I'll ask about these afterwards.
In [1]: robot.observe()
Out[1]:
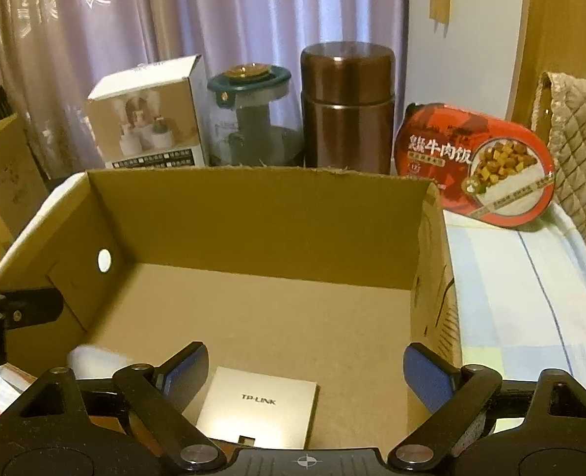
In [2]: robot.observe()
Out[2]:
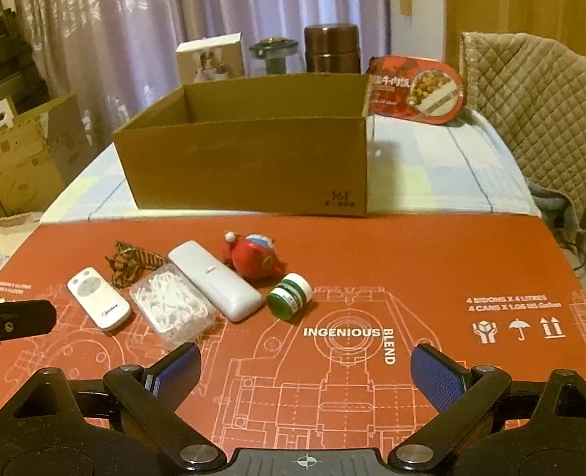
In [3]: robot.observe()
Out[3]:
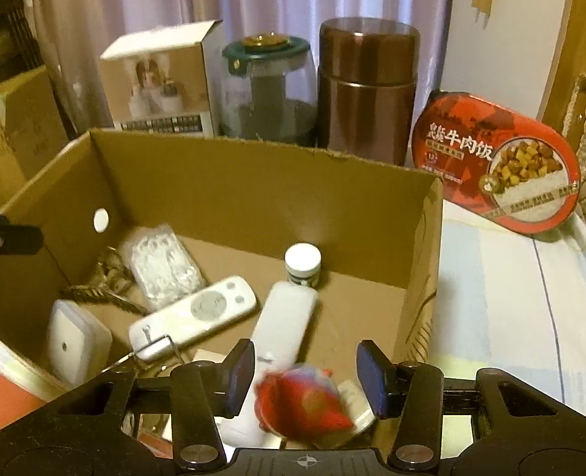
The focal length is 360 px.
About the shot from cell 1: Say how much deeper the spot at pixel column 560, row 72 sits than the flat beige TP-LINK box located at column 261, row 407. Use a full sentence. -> The camera's distance to the spot at pixel column 560, row 72 is greater than its distance to the flat beige TP-LINK box located at column 261, row 407 by 10.8 cm.
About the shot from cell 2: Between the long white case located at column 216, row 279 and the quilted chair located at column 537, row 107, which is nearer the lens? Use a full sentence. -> Of the quilted chair located at column 537, row 107 and the long white case located at column 216, row 279, the lower depth value goes to the long white case.
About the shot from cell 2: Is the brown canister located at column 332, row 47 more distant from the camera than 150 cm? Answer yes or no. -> No
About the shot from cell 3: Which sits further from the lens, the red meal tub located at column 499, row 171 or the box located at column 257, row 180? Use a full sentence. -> Between the red meal tub located at column 499, row 171 and the box located at column 257, row 180, the one that lies farther from the camera is the red meal tub.
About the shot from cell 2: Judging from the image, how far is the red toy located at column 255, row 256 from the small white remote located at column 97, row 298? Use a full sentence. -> The 3D distance between the red toy located at column 255, row 256 and the small white remote located at column 97, row 298 comes to 18.1 cm.
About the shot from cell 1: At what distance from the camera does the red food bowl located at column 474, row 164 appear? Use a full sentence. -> The distance between the lens and the red food bowl located at column 474, row 164 is 39.4 cm.
